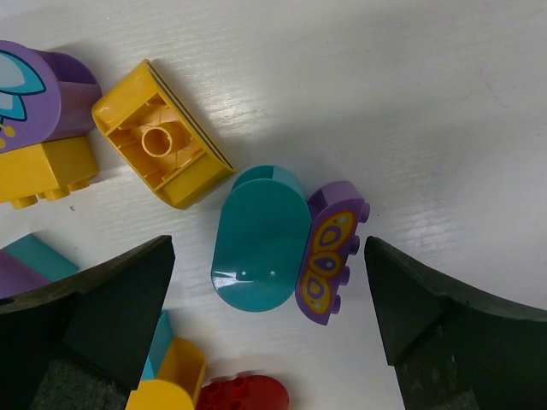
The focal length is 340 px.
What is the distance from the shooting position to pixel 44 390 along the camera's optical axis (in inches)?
2.84

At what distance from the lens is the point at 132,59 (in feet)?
0.495

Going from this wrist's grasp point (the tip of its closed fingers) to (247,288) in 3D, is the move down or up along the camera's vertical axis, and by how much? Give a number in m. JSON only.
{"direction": "down", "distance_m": 0.019}

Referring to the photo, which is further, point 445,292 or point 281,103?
point 281,103

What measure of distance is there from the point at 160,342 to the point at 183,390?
0.087 ft

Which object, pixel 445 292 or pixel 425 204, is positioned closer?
pixel 445 292

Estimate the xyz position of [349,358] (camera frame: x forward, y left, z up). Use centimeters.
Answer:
(19.8, -4.0, -9.2)

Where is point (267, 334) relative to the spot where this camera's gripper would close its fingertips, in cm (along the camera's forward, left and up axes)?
(4.4, 0.2, -5.7)

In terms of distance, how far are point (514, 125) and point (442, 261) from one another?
0.076m

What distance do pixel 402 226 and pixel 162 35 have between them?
0.482 ft

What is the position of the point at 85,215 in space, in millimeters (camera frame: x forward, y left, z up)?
(172, 102, -7)

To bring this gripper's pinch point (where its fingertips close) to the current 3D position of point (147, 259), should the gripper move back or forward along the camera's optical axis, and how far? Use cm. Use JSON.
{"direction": "back", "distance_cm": 2.7}

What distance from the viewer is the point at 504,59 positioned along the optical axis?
15.1 cm

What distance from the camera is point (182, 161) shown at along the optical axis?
5.80 inches

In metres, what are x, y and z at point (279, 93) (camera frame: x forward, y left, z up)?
(0.155, 0.001, 0.051)

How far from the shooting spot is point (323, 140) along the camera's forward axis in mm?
161

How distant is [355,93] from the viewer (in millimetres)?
155

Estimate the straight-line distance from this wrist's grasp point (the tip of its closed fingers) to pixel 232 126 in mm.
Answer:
59

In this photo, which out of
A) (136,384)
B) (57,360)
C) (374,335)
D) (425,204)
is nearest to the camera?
(57,360)

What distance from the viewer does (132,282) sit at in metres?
0.111

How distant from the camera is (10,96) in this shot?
0.126 meters

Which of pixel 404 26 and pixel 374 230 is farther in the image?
pixel 374 230

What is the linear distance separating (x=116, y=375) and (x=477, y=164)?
0.576 feet

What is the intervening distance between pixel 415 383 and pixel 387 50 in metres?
0.133

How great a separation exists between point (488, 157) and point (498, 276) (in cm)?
6.8

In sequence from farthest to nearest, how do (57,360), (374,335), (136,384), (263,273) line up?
1. (374,335)
2. (263,273)
3. (136,384)
4. (57,360)

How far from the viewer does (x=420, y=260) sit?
0.180m
